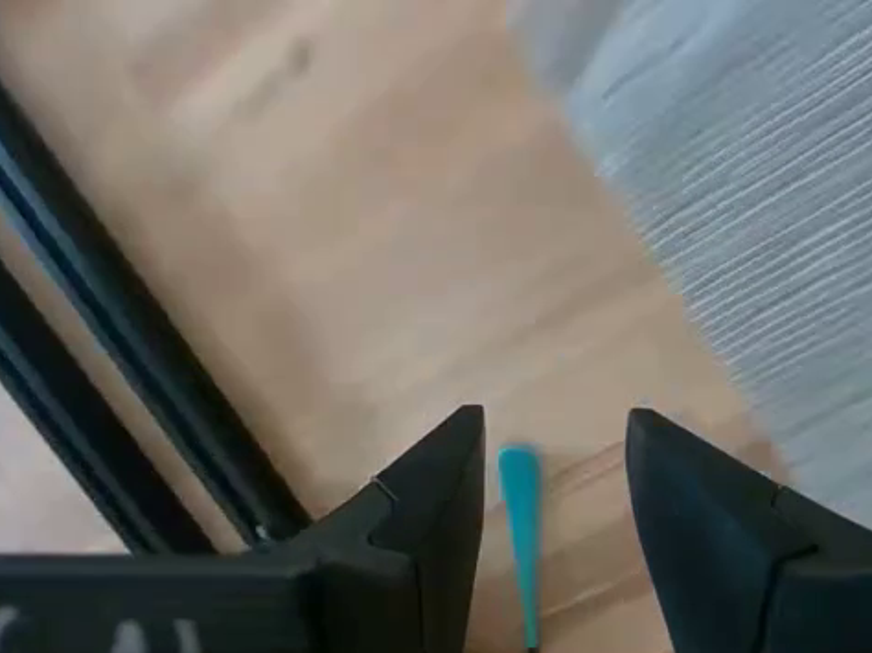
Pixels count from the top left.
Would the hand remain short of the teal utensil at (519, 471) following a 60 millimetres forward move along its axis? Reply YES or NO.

YES

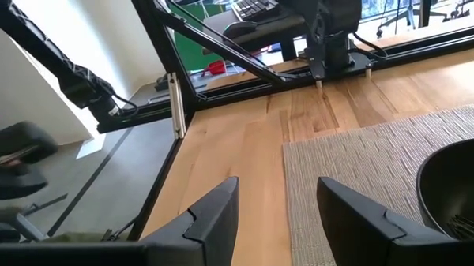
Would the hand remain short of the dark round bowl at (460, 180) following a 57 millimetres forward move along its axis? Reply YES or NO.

YES

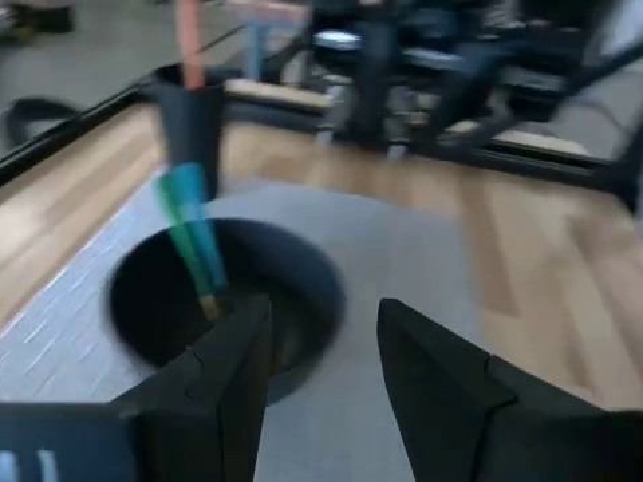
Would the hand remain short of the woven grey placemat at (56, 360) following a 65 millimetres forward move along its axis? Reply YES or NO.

YES

